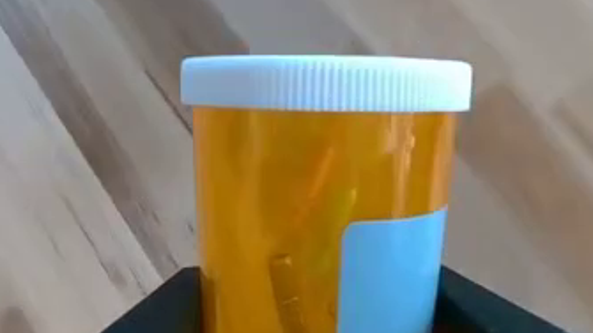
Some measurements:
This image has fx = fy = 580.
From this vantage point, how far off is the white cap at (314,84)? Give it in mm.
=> 76 mm.
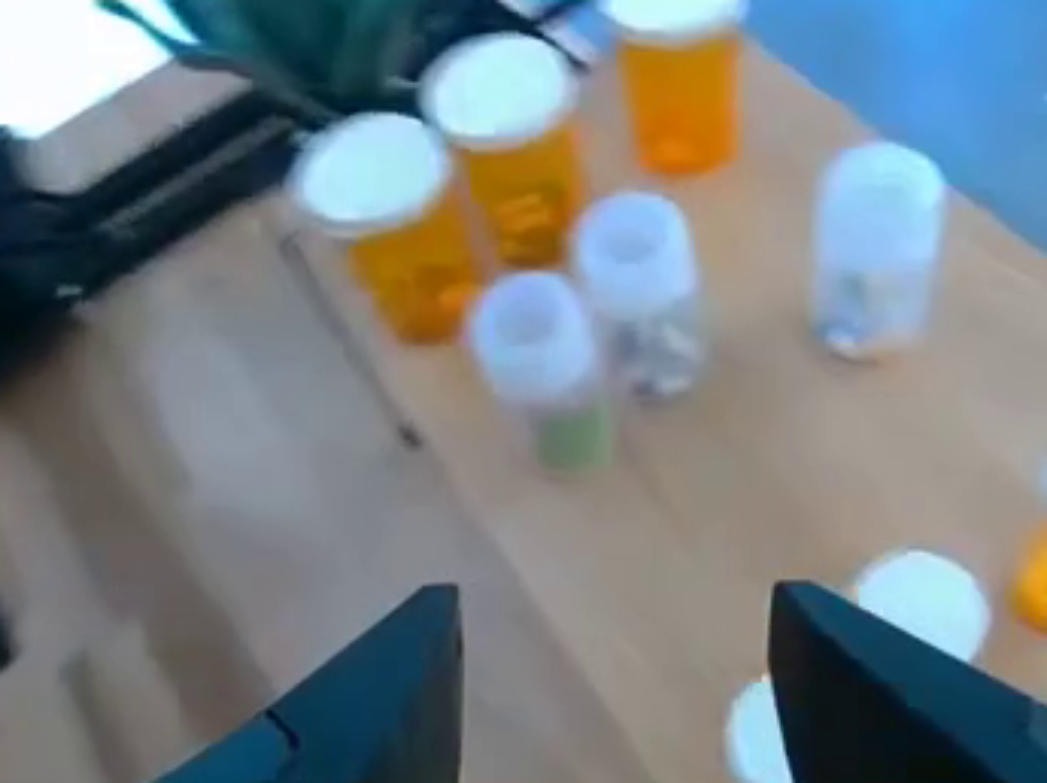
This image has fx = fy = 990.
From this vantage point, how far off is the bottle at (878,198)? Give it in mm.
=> 260 mm.
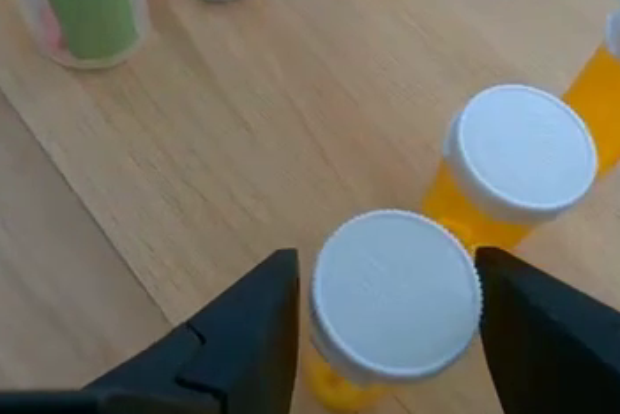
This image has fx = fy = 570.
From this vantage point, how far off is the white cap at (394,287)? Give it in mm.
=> 86 mm.
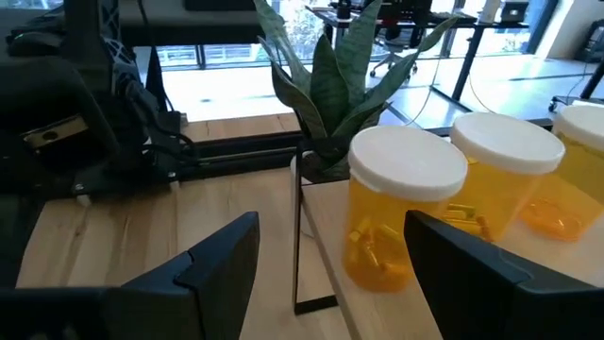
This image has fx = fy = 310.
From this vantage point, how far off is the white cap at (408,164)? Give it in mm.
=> 114 mm.
